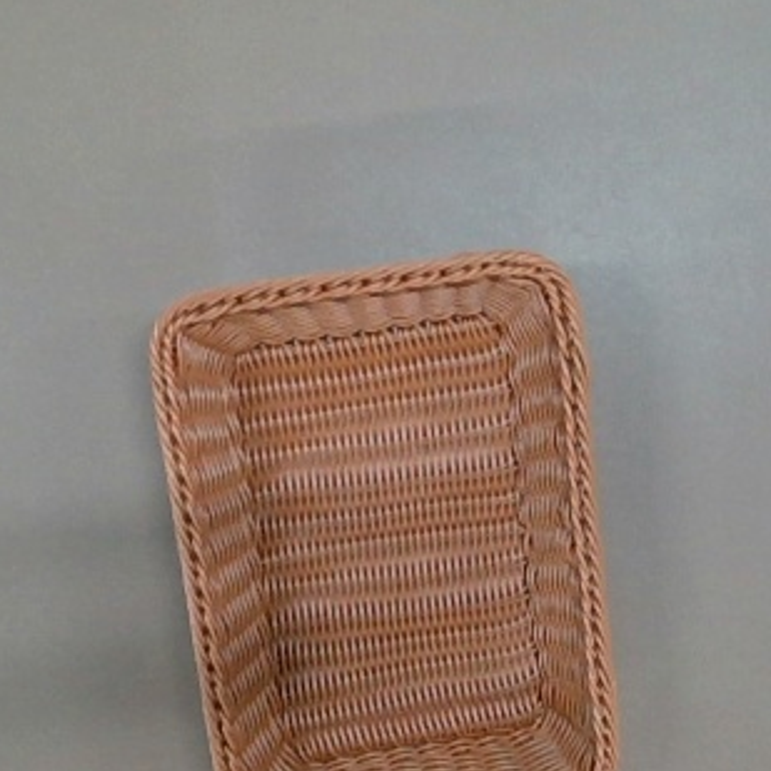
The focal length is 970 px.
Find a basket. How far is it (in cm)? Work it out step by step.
Location: (375, 430)
Opposite edges: (184, 581), (595, 526)
Apparent span = sqrt((595 - 184)**2 + (581 - 526)**2) = 415 px
True span ~ 23.9 cm
Depth = focal length * true span / apparent span = 970 * 23.9 / 415 = 55.9 cm
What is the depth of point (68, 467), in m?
0.606
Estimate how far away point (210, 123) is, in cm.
57.7
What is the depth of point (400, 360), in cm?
59.6
